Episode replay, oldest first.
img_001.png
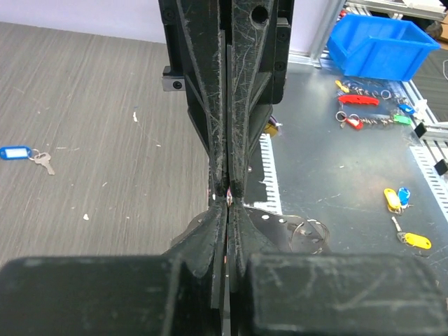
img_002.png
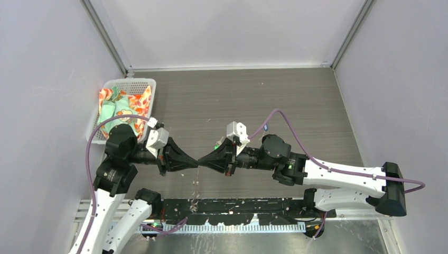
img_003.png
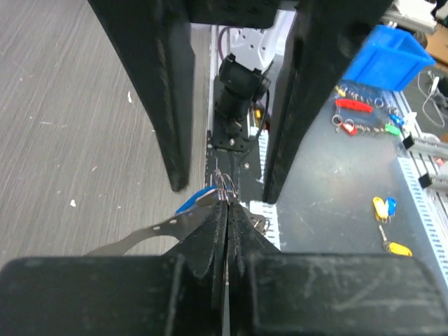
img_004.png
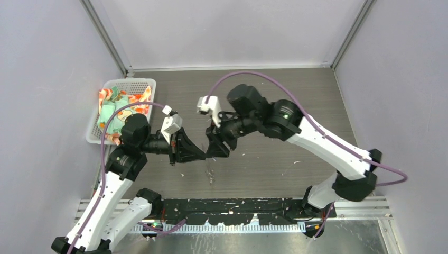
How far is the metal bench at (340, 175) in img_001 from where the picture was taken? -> 23.7 in
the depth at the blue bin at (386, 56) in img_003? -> 30.0 in
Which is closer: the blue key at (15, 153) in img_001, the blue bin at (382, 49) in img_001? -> the blue key
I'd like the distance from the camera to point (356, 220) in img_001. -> 21.3 in
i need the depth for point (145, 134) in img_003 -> 21.2 in
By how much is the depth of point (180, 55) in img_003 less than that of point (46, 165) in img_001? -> 16.3 in
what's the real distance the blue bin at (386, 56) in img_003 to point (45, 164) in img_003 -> 31.5 in
